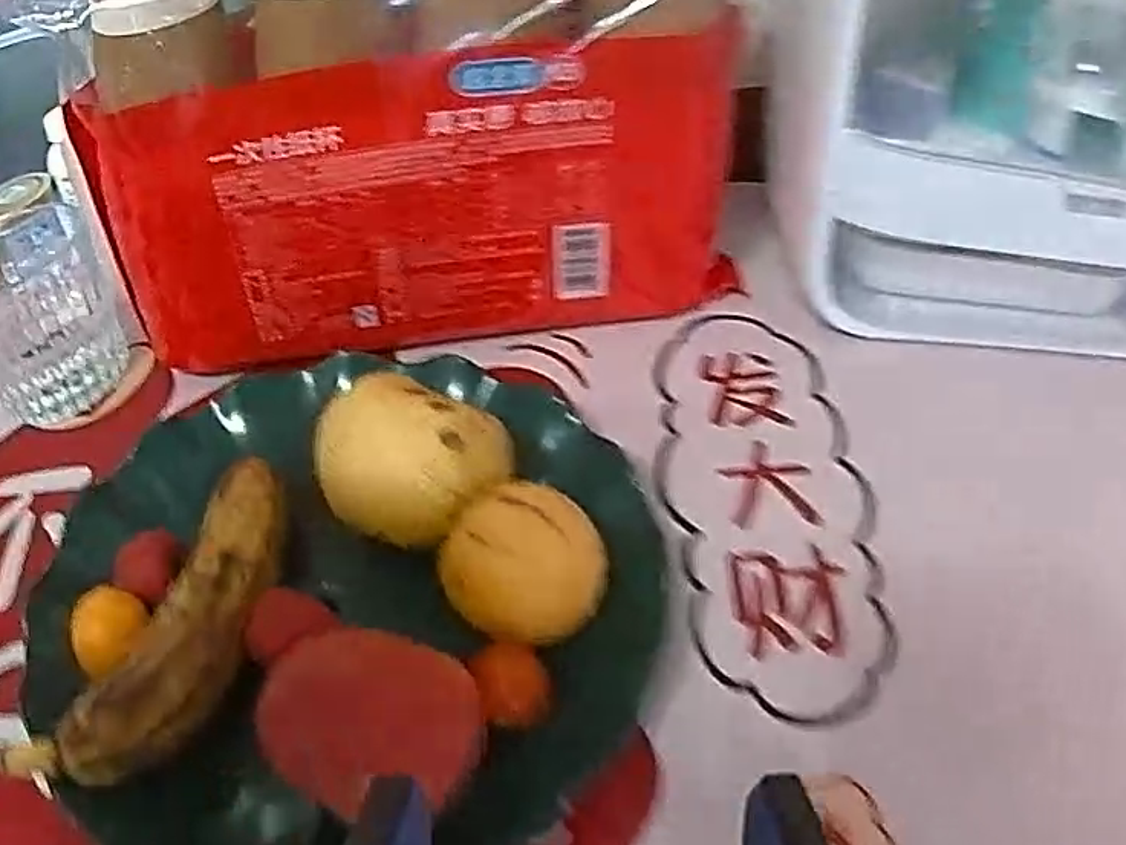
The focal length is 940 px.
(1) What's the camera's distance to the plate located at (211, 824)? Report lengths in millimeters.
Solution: 275
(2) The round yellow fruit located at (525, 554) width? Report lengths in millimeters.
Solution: 53
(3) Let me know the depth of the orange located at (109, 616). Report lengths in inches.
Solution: 11.5
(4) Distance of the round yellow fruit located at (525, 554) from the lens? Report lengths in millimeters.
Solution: 293
